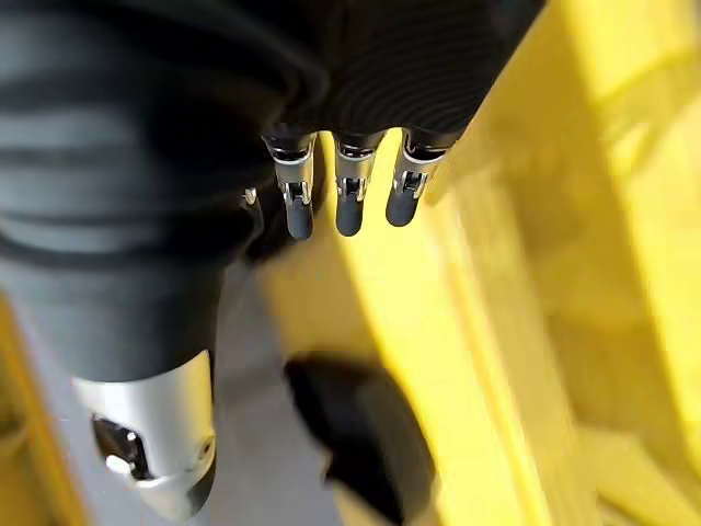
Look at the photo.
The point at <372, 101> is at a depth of 76 mm.
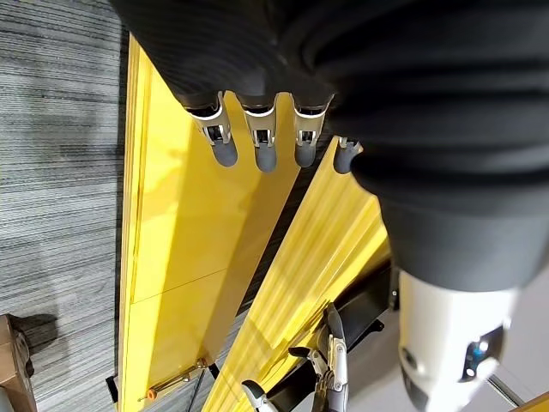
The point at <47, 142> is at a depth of 549 mm.
